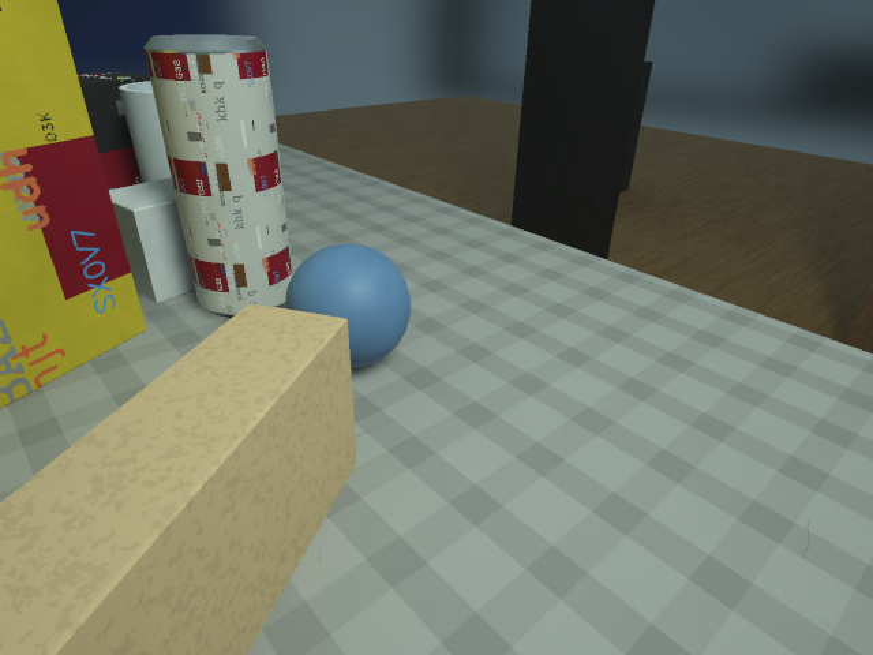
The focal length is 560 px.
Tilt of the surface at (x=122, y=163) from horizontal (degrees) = 90
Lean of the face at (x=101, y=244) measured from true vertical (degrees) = 0
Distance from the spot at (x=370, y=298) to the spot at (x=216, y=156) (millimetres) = 102
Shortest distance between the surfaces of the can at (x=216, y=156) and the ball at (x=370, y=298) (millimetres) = 36
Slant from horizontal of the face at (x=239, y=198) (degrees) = 90
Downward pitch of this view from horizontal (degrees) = 30
